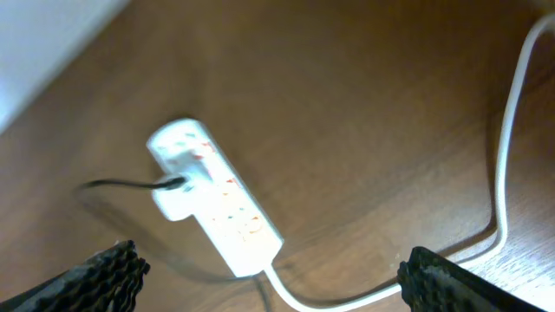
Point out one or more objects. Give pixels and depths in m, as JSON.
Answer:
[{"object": "red-marked switches", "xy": [247, 223], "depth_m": 0.331}, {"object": "white power strip", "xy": [217, 208], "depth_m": 0.337}, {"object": "black plug", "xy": [178, 181], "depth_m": 0.312}]

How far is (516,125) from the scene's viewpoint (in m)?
0.294

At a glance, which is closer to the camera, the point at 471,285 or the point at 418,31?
the point at 471,285

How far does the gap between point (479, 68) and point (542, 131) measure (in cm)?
9.0

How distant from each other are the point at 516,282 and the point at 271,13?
16.16 inches

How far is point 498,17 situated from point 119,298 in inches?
15.82

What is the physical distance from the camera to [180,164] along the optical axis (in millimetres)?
348

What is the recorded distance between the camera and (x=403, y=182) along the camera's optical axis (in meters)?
0.318

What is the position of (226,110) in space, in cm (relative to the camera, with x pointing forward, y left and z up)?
(36.1, 6.2, 5.7)

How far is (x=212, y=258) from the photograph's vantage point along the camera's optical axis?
0.369 m

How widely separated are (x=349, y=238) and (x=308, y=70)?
0.677ft

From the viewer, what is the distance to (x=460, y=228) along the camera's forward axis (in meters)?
0.308

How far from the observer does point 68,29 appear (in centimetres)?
37.4

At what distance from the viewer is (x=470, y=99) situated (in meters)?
0.303

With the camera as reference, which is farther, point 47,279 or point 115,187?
point 47,279

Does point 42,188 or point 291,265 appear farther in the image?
point 42,188

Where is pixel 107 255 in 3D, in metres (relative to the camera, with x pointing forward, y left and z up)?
(0.080, 0.048, -0.029)

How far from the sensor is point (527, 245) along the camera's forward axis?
295 mm
